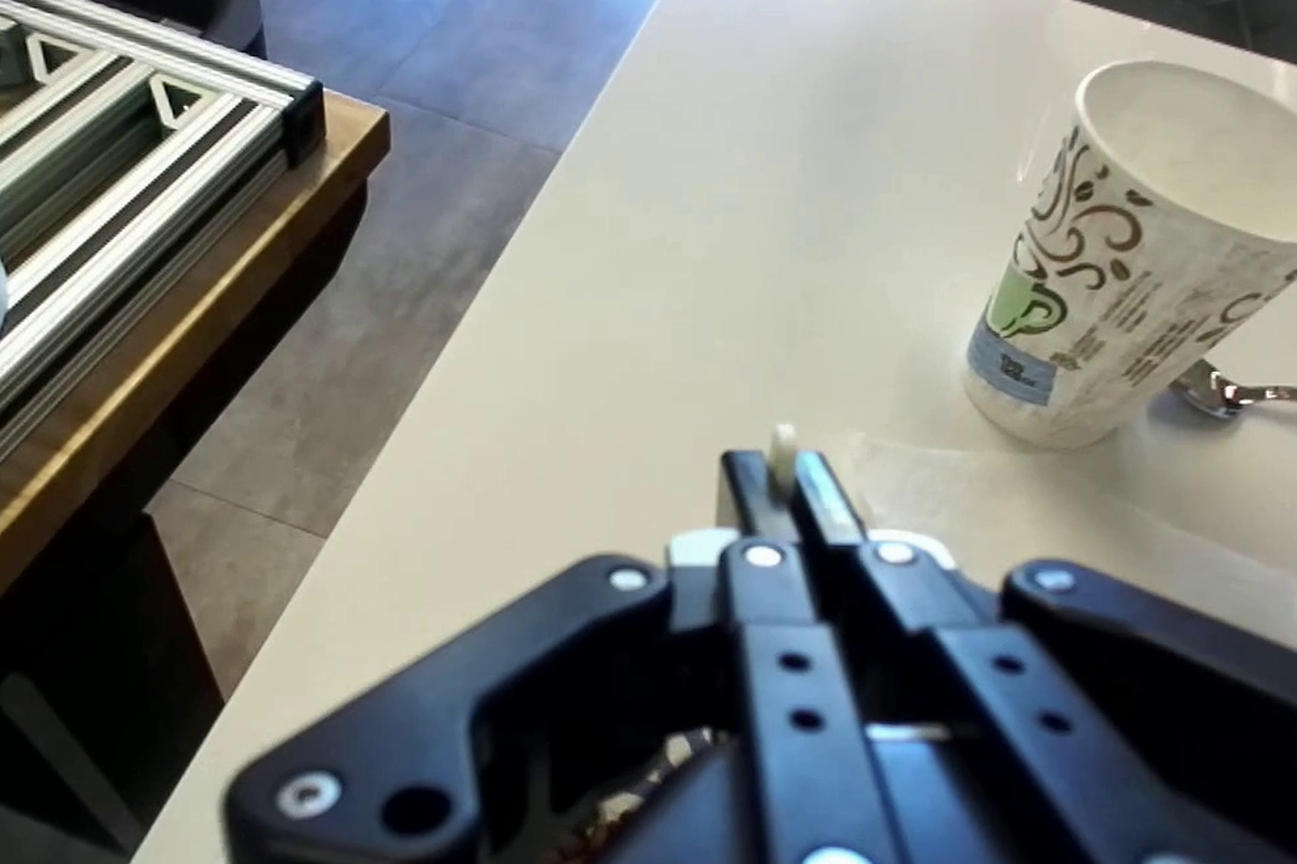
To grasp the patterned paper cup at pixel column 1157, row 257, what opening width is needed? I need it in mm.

Just about 78 millimetres.

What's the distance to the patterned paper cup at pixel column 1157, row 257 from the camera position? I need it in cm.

That's 27.4 centimetres.

